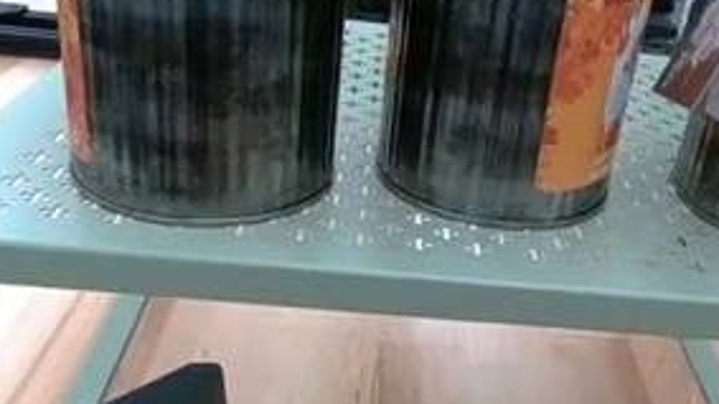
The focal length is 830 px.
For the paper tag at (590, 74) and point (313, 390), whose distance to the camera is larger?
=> The more distant is point (313, 390).
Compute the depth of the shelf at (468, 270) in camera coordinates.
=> I'd estimate 21.8 cm.
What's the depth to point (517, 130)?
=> Around 22.6 cm.
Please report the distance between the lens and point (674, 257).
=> 23.3 cm from the camera.
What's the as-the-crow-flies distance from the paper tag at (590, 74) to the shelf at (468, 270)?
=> That's roughly 6.3 cm.
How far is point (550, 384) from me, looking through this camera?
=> Estimated at 43.4 cm.
